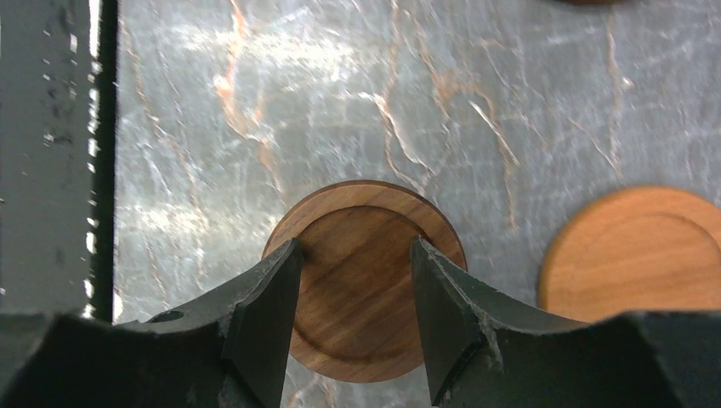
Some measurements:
Input: What's the camera depth reading for the surface at (76, 250)? [cm] A rough figure will do.
Output: Approximately 16 cm.
Input: What's the camera depth reading for the surface at (636, 79)? [cm] A rough figure will do.
Output: Approximately 15 cm.
Input: What's the camera depth reading for the surface at (701, 177)? [cm] A rough figure will do.
Output: Approximately 16 cm.
Input: What's the camera depth reading for the surface at (306, 181)? [cm] A rough figure will do.
Output: Approximately 16 cm.
Input: What's the camera depth reading for the surface at (31, 337)? [cm] A rough figure will do.
Output: Approximately 3 cm.
Input: What's the camera depth reading for the surface at (706, 191)? [cm] A rough figure will do.
Output: Approximately 16 cm.
